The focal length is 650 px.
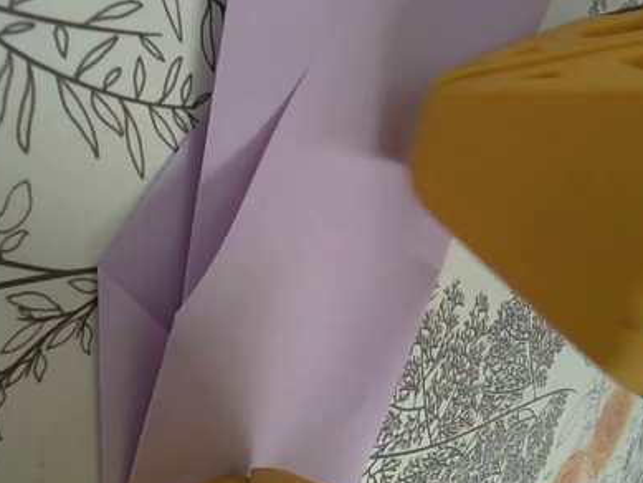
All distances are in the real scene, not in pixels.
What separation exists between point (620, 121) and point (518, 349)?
9.8 centimetres

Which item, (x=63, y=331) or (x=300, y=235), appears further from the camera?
(x=300, y=235)

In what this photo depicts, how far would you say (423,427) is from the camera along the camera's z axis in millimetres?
132

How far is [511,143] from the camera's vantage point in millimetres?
79

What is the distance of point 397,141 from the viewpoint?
0.095 meters

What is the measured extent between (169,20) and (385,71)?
34 mm

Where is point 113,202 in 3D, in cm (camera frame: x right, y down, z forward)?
(-2.1, -0.4, 6.5)

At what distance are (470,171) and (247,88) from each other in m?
0.030

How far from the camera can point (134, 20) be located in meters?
0.062

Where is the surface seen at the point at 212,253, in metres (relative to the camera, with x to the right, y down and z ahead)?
(-0.013, 0.001, 0.077)

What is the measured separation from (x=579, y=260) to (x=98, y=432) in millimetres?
57

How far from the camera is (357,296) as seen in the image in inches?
3.94

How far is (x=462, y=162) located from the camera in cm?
8.5

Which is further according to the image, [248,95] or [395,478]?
[395,478]

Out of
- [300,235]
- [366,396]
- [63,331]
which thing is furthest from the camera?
[366,396]

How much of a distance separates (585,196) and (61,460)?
0.209ft

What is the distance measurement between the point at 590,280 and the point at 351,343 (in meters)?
0.039

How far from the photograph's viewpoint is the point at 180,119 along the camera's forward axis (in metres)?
0.069

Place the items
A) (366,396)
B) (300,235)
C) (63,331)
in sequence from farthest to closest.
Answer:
(366,396)
(300,235)
(63,331)

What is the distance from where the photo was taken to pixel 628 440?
0.899 feet

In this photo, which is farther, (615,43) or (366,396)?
(366,396)

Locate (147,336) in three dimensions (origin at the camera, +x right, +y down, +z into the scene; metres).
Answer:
(-0.020, 0.011, 0.073)

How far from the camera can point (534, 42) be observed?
0.332ft
